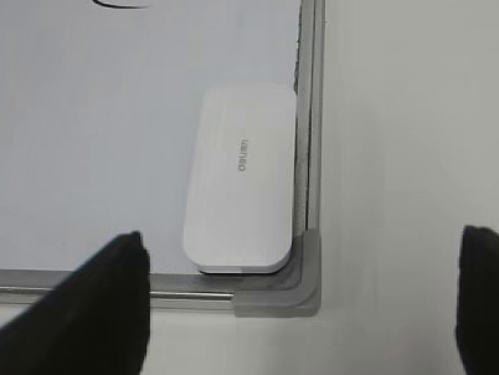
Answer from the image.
Relative to my gripper, is the eraser on the left or the right?
left
How much farther forward along the gripper's axis is the eraser than the fingertips in millimetres? Leave out the unit.
214
